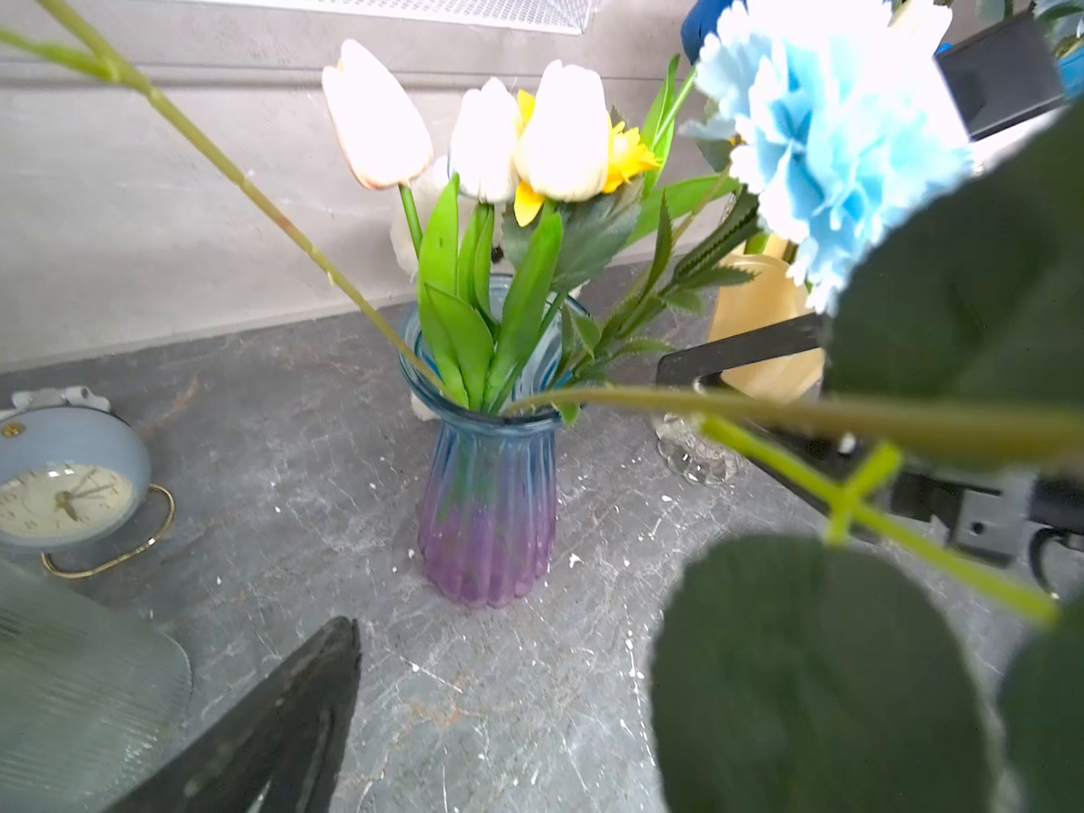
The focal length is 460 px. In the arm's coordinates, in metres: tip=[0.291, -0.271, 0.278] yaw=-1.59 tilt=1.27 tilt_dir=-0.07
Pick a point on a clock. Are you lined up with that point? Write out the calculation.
Clock: at (52, 486)
Where the gripper would land if lowered straight down: (492, 805)
Offset right in the picture ~ -0.295 m
Offset up in the picture ~ 0.134 m
Picture right, in the arm's axes = (cos(yaw), sin(yaw)) = (cos(-1.59), sin(-1.59)) = (-0.019, -1.000)
Picture up, in the arm's axes = (-sin(yaw), cos(yaw)) = (1.000, -0.019)
Move = offset right * picture right + offset up * picture up = -0.295 * (-0.019, -1.000) + 0.134 * (1.000, -0.019) = (0.140, 0.292) m
Target = tip + move = (0.291, -0.271) + (0.140, 0.292) = (0.431, 0.021) m
Length of the move = sqrt(0.140**2 + 0.292**2) = 0.324 m
Lined up (within 0.02 m)? 0.324 >= 0.02, so no
